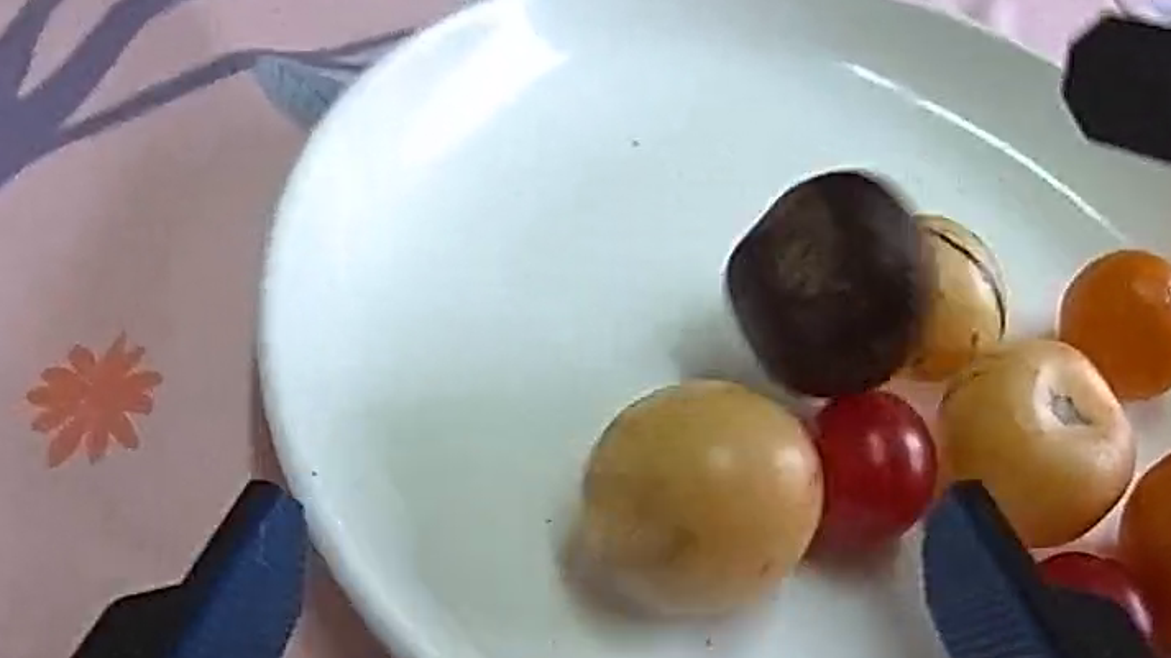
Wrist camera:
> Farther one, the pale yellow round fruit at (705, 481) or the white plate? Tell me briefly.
I think the white plate.
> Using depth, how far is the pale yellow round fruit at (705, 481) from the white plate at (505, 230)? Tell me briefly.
About 96 millimeters.
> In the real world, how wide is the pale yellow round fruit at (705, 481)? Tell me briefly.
The pale yellow round fruit at (705, 481): about 40 millimeters.
